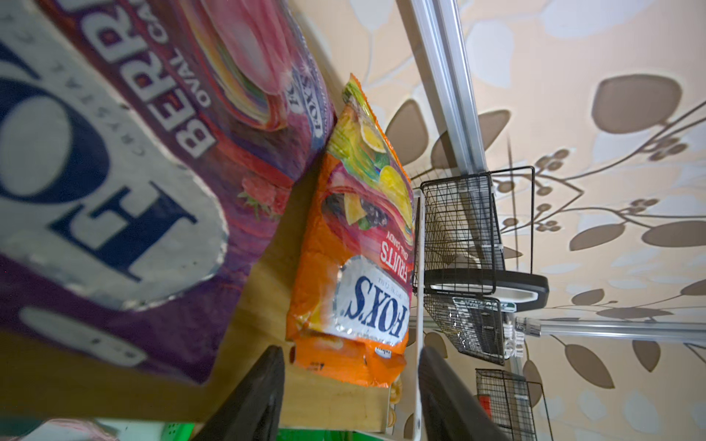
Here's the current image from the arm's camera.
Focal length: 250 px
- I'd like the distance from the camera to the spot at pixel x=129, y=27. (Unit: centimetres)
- 5.7 cm
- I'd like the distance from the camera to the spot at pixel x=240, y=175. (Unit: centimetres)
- 7.9 cm
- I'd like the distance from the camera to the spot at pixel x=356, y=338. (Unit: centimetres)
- 11.8 cm
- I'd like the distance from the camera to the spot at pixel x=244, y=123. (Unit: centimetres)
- 8.2 cm
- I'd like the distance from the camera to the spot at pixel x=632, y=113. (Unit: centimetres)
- 25.6 cm
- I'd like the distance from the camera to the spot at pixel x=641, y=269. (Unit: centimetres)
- 46.6 cm
